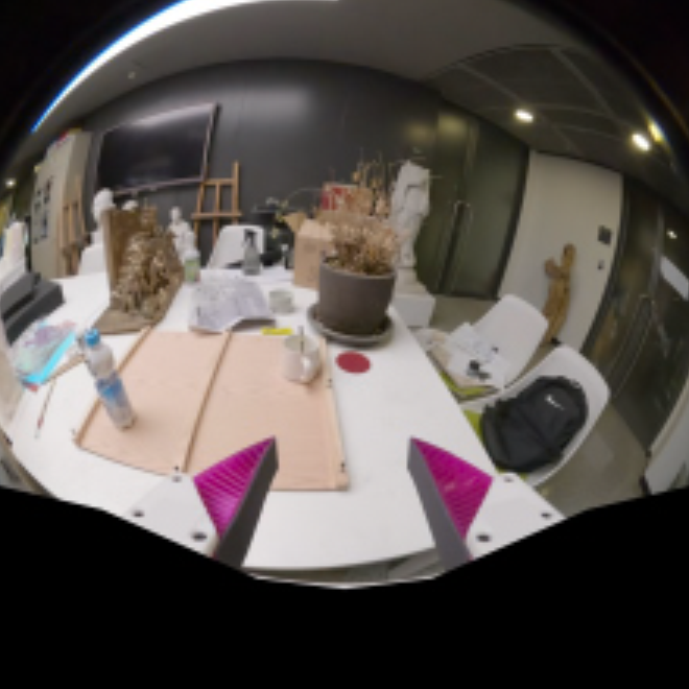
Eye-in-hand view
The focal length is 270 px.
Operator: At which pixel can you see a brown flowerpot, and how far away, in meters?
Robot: column 358, row 299, 0.72 meters
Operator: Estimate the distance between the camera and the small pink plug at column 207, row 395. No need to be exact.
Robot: No small pink plug in view, so I can't say.
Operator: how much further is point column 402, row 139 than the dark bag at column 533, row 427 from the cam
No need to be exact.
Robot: 1.45 meters more distance.
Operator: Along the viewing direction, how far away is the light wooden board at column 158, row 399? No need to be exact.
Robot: About 0.48 meters from the camera.
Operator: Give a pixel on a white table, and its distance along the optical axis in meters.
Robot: column 371, row 493, 0.41 meters
